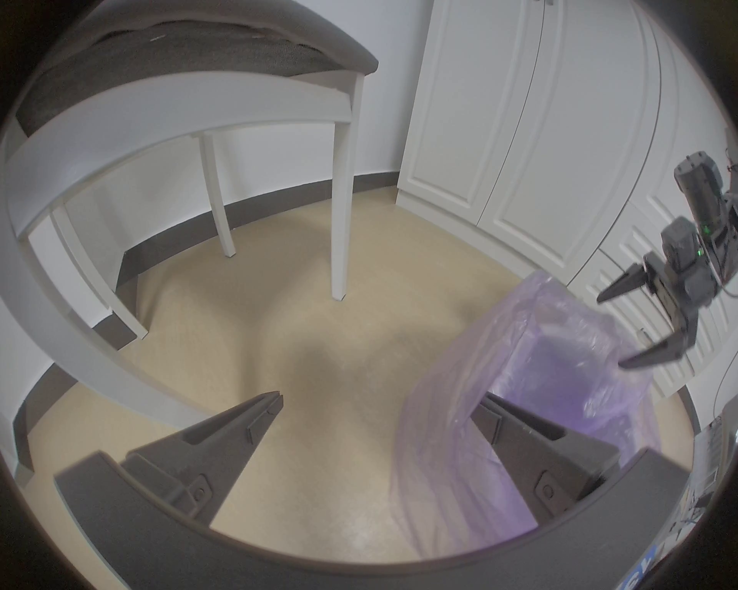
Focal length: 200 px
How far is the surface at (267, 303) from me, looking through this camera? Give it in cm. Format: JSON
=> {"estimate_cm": 42.5}
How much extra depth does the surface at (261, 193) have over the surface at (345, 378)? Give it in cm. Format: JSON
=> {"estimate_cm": 28.3}
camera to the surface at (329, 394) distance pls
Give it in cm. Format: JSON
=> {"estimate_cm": 31.5}
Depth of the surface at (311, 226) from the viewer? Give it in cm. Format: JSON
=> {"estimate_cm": 67.0}
